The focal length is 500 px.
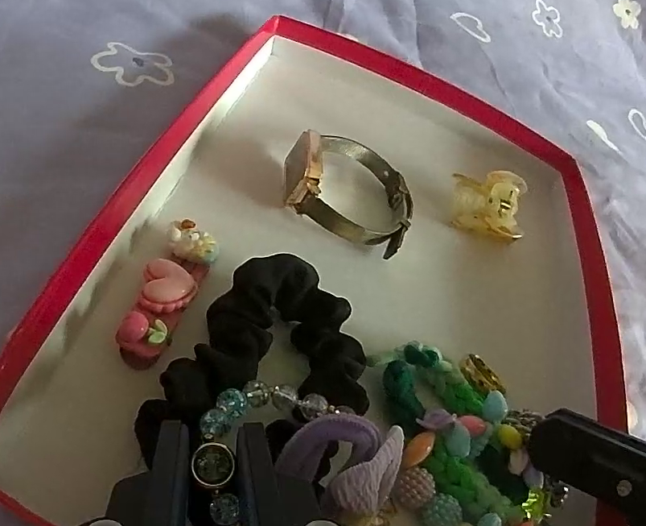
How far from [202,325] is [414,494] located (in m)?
0.088

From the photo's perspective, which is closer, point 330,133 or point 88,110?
point 88,110

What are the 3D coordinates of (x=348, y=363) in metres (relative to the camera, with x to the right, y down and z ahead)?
(0.009, 0.032, 0.156)

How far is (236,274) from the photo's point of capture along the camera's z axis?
15.5 centimetres

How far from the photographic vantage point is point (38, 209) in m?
0.157

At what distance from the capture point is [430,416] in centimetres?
15.4

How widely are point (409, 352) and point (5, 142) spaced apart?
17.7cm

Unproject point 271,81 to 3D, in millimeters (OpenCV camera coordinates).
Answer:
(-25, -101, 265)

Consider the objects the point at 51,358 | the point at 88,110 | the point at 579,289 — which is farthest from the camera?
the point at 579,289

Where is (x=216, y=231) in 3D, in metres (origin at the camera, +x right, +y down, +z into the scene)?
(-0.040, -0.012, 0.186)

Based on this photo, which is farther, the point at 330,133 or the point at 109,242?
the point at 330,133

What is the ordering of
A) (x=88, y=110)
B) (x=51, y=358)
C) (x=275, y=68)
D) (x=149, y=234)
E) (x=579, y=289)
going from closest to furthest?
(x=51, y=358) → (x=149, y=234) → (x=88, y=110) → (x=579, y=289) → (x=275, y=68)

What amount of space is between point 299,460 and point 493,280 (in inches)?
5.73

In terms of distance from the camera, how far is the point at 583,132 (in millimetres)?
364

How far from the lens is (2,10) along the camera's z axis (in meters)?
0.213

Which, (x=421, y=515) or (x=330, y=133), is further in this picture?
(x=330, y=133)

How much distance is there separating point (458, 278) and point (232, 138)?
12.1cm

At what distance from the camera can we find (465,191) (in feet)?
0.794

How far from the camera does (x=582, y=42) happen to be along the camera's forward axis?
0.455 m

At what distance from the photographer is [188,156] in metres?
0.200

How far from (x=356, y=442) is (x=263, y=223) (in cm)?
9.9

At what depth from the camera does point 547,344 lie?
0.217 metres

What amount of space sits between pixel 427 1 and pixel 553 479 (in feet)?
1.196
